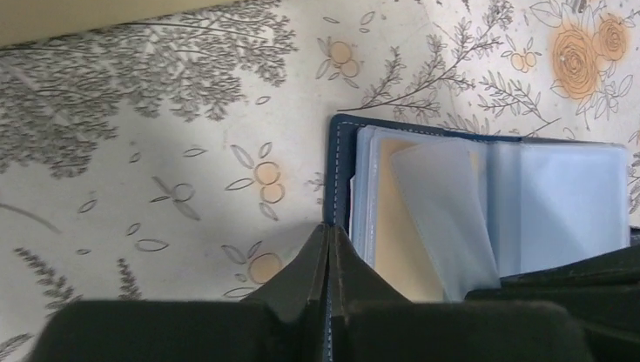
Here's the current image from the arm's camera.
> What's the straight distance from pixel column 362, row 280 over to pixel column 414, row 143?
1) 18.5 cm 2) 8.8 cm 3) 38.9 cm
2
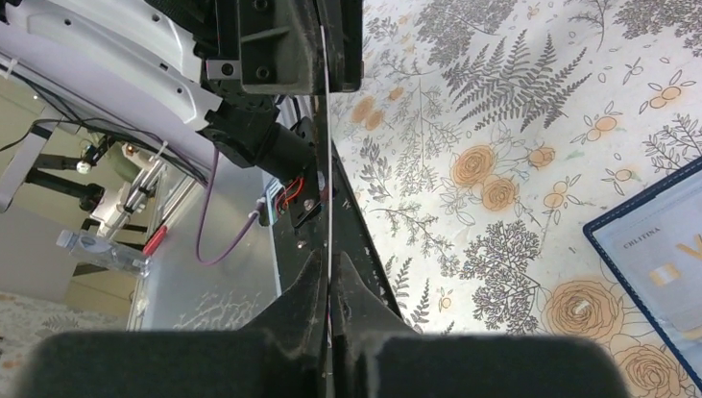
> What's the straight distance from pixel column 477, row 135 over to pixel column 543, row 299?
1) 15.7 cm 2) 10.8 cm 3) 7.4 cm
1
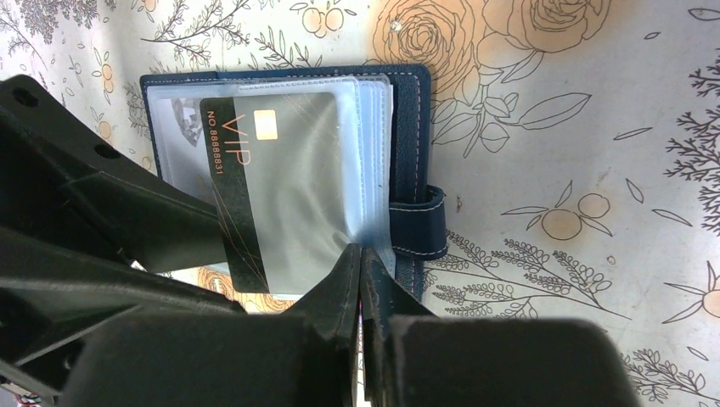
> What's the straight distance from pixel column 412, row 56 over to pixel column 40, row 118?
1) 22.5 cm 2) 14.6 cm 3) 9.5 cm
2
